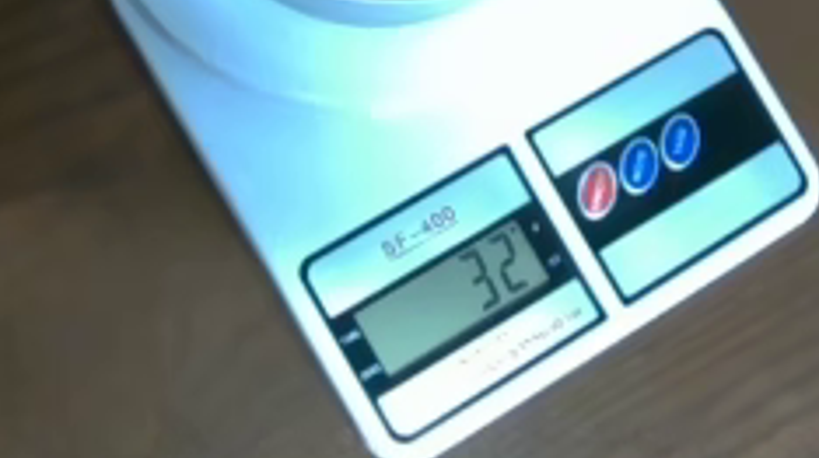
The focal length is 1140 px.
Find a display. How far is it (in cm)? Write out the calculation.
Location: (484, 281)
Opposite edges: (371, 347), (533, 250)
Apparent span = sqrt((533 - 371)^2 + (347 - 250)^2) = 189 px
Real span: about 5.2 cm
Distance = focal length * real span / apparent span = 1140 * 5.2 / 189 = 31.4 cm
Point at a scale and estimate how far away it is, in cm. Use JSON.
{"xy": [505, 166], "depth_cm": 31.5}
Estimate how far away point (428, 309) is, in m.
0.305
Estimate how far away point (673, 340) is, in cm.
32.8
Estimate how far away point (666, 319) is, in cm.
33.0
